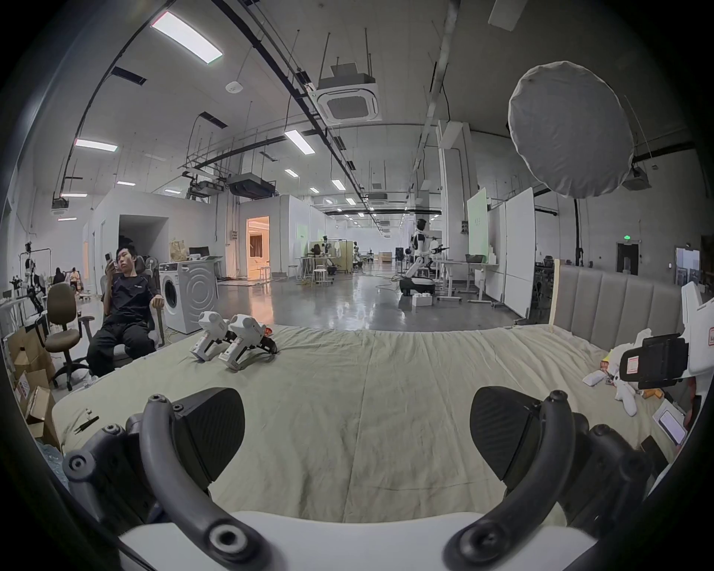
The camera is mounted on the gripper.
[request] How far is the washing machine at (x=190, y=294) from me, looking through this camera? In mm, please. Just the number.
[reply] 1916
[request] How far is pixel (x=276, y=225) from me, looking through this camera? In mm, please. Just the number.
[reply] 6671
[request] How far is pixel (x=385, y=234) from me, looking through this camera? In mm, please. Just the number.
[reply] 6976
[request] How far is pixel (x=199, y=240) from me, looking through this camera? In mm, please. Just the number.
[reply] 5804
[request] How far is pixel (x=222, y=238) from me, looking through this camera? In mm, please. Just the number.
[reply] 6218
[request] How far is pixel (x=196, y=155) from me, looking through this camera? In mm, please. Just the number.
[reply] 4545
